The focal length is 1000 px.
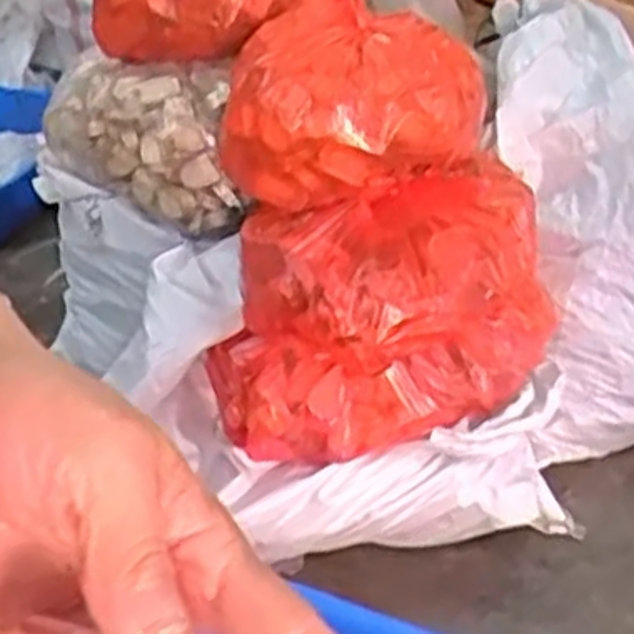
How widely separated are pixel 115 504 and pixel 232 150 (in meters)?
1.007

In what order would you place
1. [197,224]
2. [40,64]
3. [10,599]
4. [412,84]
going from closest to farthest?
1. [10,599]
2. [412,84]
3. [197,224]
4. [40,64]

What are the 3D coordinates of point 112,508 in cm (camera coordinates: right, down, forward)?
(-4.3, 4.0, 21.2)

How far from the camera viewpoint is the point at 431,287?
1111mm

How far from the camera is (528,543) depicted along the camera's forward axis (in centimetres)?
124.4

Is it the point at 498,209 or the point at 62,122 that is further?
the point at 62,122

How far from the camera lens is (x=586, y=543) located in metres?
1.245

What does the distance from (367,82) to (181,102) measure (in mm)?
296

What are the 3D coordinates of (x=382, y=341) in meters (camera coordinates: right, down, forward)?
(0.074, 0.027, 1.111)

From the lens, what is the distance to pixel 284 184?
1119mm

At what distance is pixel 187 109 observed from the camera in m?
1.275

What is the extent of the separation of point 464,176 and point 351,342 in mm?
271

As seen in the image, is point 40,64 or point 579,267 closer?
point 579,267

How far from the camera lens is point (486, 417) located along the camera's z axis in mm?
1177

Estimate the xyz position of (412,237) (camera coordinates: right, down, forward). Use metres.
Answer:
(0.113, -0.093, 1.164)

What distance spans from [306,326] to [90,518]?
0.946 meters

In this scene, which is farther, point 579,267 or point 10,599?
point 579,267

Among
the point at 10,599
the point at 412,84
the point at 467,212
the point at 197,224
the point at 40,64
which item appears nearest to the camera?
the point at 10,599

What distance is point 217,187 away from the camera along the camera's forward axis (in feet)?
4.233

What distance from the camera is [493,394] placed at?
3.869ft

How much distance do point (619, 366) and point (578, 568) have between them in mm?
266

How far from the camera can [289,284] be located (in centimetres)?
110.7

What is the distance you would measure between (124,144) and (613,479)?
0.799 metres
